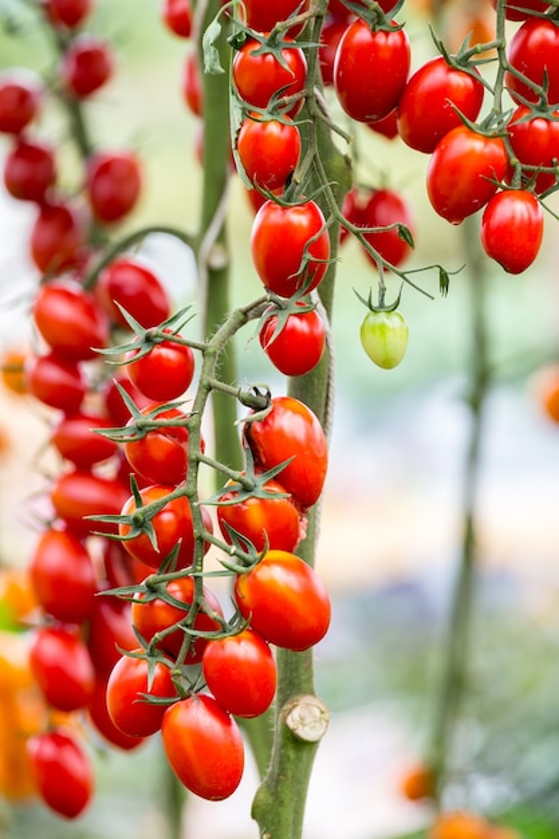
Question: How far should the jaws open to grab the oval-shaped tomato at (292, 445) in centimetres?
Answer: 2.5

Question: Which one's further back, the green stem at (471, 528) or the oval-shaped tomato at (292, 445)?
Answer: green stem

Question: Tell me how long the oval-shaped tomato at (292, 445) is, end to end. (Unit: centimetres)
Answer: 3.7

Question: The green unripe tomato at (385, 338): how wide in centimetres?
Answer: 1.7

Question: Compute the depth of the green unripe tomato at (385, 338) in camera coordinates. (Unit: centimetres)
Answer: 59.9

